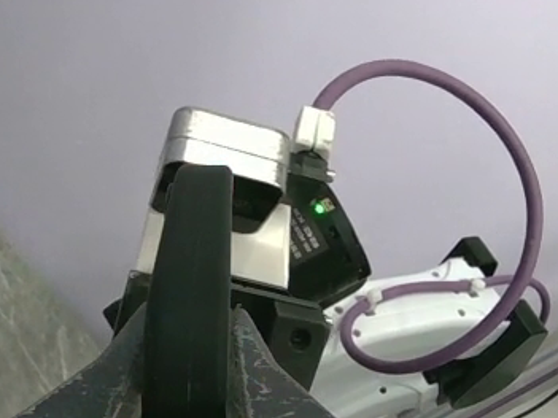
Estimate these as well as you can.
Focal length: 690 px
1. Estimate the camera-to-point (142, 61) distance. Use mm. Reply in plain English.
Close to 761mm.
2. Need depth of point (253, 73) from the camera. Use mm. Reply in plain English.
I'd say 767mm.
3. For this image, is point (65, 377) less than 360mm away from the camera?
no
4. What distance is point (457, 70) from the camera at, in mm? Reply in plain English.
The depth is 792mm.
